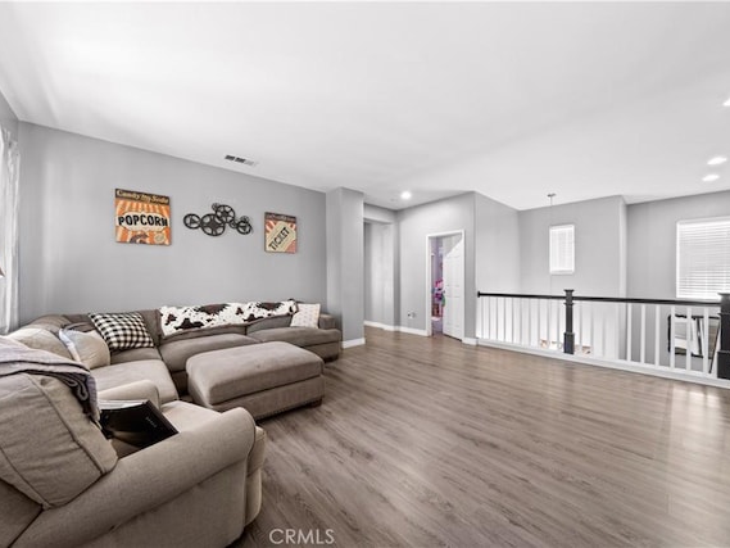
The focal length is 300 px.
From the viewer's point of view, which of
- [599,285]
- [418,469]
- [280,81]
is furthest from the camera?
[599,285]

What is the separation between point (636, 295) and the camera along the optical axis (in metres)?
5.66

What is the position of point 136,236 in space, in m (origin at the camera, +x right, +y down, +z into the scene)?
(-2.60, -0.43, 3.52)

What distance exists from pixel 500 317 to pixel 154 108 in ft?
17.6

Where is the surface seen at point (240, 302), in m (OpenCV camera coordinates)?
(-1.74, 0.40, 4.28)

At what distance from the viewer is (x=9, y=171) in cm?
251

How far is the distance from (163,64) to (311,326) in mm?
3114

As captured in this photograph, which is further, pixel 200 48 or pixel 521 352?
pixel 521 352

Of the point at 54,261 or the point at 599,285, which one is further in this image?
the point at 599,285

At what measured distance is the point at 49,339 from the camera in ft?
7.02

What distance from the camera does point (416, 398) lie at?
110 inches

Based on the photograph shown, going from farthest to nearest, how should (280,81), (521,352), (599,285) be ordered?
(599,285) > (521,352) > (280,81)

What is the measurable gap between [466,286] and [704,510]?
400cm

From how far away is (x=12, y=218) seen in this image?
2.59 m

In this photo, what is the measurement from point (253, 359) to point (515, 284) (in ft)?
19.3

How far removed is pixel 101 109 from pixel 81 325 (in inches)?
76.5

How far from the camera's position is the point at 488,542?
1.28 metres

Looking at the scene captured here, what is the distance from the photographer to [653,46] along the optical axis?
70.0 inches

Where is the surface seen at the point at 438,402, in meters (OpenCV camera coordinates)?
(0.69, 1.18, 2.70)

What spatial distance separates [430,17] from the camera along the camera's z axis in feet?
5.47

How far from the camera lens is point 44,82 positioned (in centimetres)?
236

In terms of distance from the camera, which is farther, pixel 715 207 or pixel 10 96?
pixel 715 207

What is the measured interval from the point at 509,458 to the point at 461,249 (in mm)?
4045
